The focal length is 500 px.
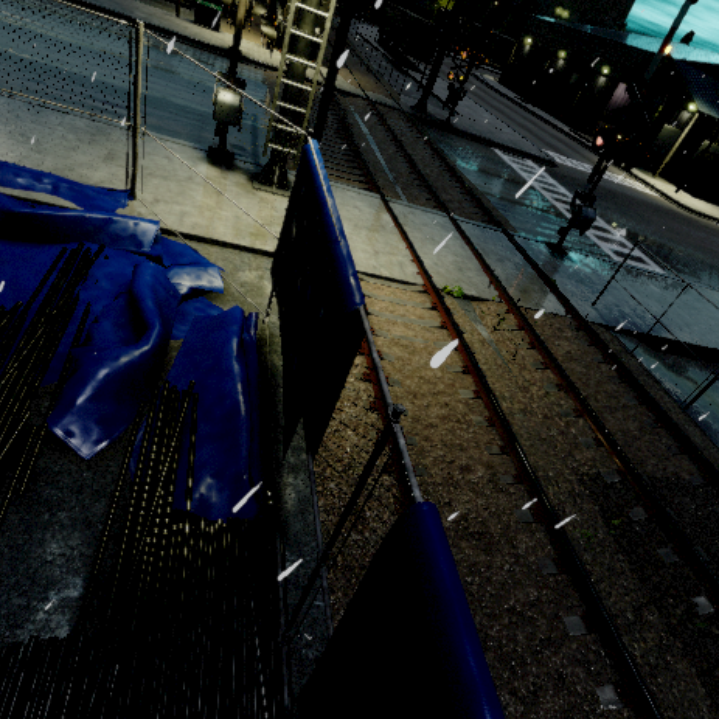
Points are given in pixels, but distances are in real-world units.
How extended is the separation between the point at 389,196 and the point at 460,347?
8.50m

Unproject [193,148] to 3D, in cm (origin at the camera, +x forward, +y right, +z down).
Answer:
(1380, -449, -566)

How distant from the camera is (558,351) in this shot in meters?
11.2

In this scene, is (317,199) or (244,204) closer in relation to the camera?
(317,199)

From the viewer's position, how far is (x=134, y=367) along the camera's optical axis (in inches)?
244

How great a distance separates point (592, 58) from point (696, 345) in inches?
2010

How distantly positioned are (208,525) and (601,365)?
31.5 ft

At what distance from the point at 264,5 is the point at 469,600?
498 inches

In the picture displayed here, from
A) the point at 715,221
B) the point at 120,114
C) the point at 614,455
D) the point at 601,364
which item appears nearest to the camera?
the point at 614,455

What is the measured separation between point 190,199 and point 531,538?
31.9 ft

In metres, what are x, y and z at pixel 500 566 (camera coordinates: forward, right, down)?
(6.00, 1.75, 2.56)

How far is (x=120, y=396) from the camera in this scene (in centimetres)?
601

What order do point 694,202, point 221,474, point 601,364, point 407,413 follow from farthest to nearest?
point 694,202, point 601,364, point 407,413, point 221,474

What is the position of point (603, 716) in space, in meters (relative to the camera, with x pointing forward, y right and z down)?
(4.89, 2.50, 3.68)

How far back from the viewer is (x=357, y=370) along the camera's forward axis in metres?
8.25

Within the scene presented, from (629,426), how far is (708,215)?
35.6 m

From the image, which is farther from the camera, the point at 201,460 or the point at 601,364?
the point at 601,364

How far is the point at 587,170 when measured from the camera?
3630 centimetres

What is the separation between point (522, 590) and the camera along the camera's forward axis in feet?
19.0

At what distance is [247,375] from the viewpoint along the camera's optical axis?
7.05m

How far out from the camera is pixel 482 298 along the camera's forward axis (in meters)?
12.2

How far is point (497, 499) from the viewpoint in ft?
22.6
